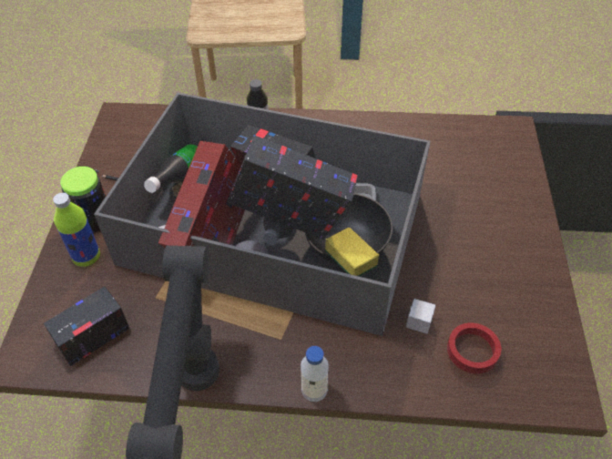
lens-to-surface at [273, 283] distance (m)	1.26
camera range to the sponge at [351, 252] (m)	1.27
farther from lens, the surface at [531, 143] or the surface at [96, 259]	surface at [531, 143]
